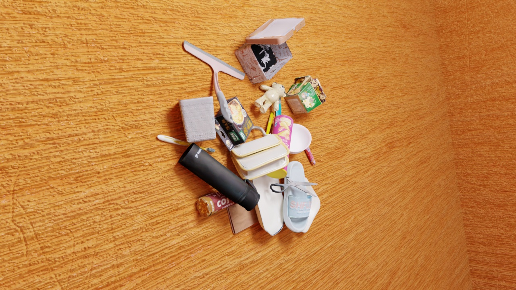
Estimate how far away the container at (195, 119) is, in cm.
100.0
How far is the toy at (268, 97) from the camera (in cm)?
124.7
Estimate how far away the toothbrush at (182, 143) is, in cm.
102.4
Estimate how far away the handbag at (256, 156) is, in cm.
114.0
